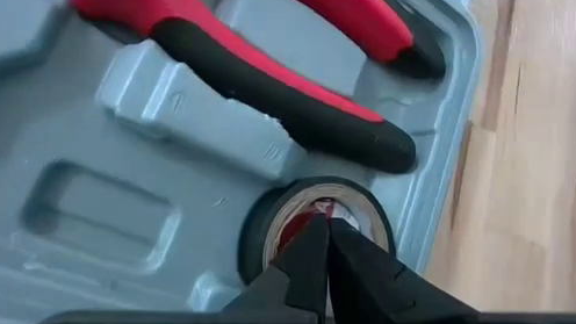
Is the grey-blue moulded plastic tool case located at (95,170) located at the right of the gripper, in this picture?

No

